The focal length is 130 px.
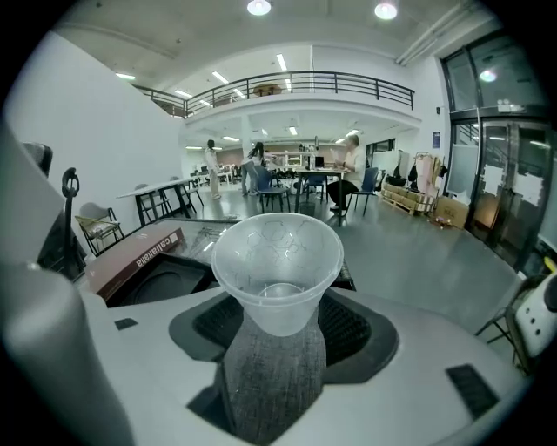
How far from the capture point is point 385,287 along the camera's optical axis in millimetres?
816

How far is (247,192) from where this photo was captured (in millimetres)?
3789

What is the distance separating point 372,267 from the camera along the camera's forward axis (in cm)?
101.9

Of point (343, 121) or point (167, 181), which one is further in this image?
point (343, 121)

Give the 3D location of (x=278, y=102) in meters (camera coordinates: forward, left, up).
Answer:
(2.766, 0.012, 3.188)

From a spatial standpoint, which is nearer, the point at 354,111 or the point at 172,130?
the point at 172,130

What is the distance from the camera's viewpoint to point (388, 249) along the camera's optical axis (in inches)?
47.87

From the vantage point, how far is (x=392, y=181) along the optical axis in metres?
2.710

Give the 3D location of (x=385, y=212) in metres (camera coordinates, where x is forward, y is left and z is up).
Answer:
(2.202, -2.094, 0.198)

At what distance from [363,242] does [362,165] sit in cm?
111.3

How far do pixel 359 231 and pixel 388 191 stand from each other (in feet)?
7.367

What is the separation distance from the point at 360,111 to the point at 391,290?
4071 millimetres

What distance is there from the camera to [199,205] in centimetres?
297.5

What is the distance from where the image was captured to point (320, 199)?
2734mm

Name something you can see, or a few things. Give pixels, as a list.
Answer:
- tray (157,277)
- box (130,253)
- clear plastic cup (277,261)

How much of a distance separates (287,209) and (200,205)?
2158mm

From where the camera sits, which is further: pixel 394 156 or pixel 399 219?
pixel 394 156

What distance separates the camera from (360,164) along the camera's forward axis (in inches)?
63.38
